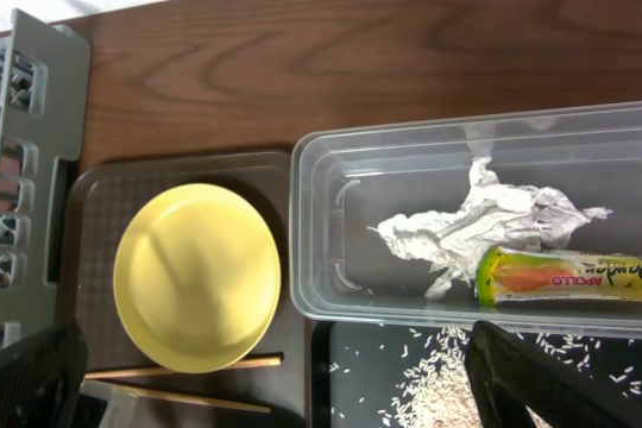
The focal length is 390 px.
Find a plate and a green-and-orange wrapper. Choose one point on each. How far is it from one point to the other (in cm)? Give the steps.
Plate: pixel (196, 266), depth ≈ 40.4 cm
Green-and-orange wrapper: pixel (521, 275), depth ≈ 28.7 cm
Difference across the image ≈ 26.5 cm
Depth difference = 40.4 - 28.7 = 11.7 cm
Straight-line distance = √(difference across the image² + depth difference²) = √(26.5² + 11.7²) = 29.0 cm
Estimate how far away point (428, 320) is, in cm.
25.9
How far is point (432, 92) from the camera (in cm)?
35.9
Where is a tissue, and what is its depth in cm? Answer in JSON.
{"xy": [518, 218], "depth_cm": 29.6}
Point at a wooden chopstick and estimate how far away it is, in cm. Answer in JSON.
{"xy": [265, 362], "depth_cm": 36.5}
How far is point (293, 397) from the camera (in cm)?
35.3
